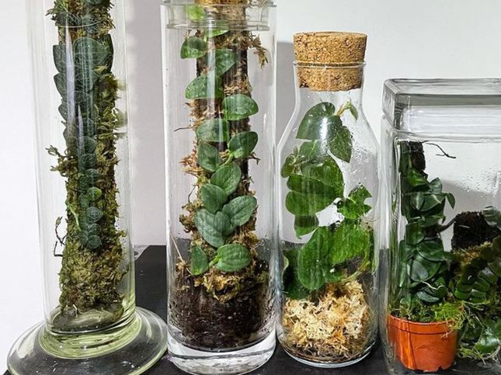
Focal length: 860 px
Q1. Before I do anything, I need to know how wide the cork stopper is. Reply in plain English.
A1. The cork stopper: about 5.7 cm.

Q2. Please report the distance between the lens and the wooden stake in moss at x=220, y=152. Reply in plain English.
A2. It's 71.2 cm away.

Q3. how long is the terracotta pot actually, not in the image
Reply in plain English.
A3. 5.9 cm, roughly.

